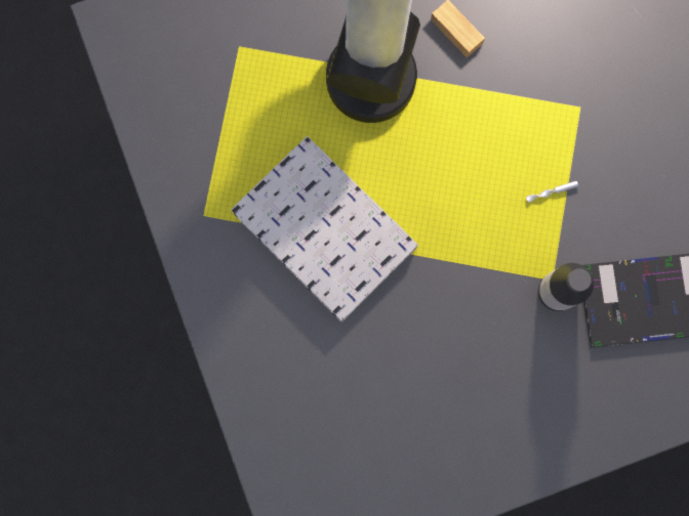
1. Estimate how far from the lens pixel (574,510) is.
approximately 2.33 meters
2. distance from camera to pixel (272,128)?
approximately 1.59 meters
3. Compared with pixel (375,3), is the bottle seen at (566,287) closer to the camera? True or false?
false
